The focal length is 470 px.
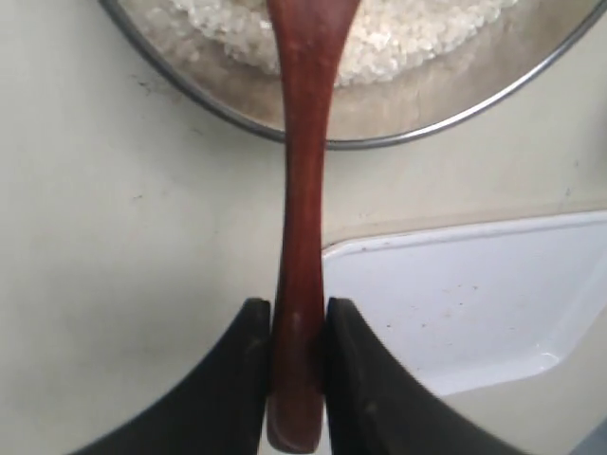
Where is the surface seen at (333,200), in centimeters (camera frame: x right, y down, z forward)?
(1.5, -0.4, 23.2)

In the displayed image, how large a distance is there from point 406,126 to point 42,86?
0.123 metres

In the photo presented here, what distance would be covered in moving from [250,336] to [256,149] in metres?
0.119

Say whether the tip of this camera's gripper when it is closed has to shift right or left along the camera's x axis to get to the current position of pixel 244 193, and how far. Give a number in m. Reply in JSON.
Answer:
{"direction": "left", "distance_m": 0.026}

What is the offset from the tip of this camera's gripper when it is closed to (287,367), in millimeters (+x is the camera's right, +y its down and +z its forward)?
(-3, 3, -17)

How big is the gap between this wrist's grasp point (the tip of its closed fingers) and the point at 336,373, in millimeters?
26

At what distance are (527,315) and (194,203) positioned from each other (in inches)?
10.95

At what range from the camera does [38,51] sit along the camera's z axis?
15.4cm

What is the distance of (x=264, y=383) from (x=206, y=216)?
13.0 centimetres

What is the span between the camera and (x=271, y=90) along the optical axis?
0.135 meters

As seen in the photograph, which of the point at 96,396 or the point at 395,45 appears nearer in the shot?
the point at 395,45

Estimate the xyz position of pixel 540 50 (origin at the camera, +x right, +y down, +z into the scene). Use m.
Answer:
(0.066, -0.044, 0.131)

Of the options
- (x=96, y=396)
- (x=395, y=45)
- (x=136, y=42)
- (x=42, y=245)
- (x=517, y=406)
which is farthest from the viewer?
(x=517, y=406)

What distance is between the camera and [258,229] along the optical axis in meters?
0.231

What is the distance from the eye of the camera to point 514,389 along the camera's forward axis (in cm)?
45.5

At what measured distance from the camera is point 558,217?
0.281 m

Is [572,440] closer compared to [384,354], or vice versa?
[384,354]

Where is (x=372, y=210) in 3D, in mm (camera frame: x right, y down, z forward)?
(37, 1, 245)

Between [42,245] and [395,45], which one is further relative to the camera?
[42,245]

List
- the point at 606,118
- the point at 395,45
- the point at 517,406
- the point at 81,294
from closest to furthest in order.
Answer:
the point at 395,45 < the point at 81,294 < the point at 606,118 < the point at 517,406

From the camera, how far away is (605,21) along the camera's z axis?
208 mm

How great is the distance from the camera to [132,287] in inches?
9.13

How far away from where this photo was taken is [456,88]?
0.459 ft

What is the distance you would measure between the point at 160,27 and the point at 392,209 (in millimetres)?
160

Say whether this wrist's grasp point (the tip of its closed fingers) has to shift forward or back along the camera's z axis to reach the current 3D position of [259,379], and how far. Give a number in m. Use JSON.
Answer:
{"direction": "back", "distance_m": 0.032}

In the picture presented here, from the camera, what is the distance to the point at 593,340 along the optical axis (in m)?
0.431

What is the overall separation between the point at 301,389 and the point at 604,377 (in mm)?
533
